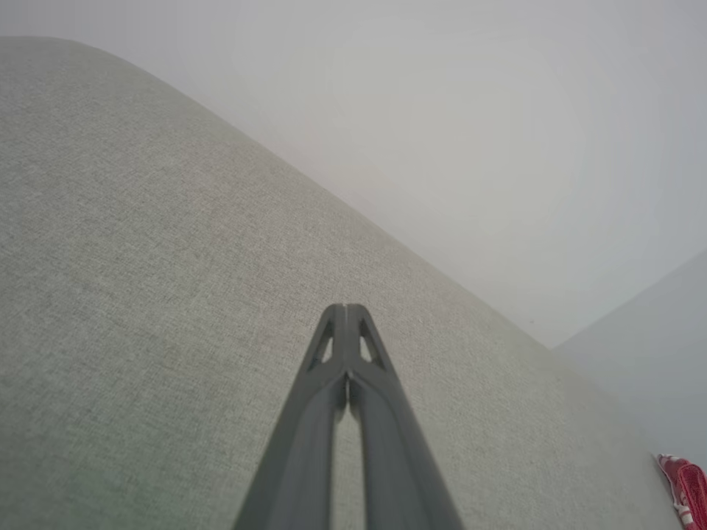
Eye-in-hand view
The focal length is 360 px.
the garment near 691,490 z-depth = 16.8 inches
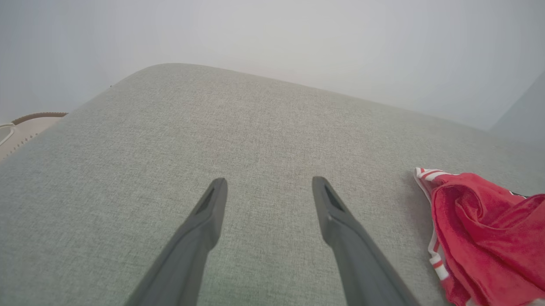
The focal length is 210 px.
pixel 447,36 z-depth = 21.1 inches
